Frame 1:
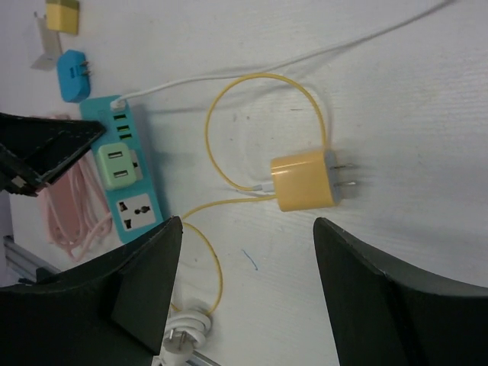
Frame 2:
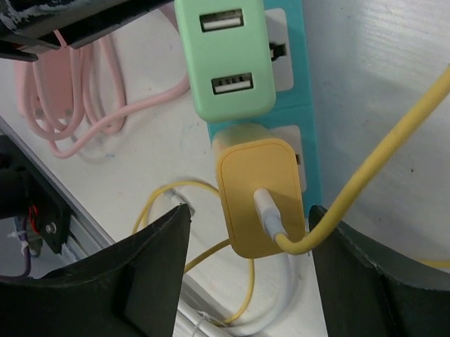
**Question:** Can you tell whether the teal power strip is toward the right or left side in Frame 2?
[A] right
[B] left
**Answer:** [A]

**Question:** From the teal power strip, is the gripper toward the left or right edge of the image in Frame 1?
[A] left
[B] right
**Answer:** [B]

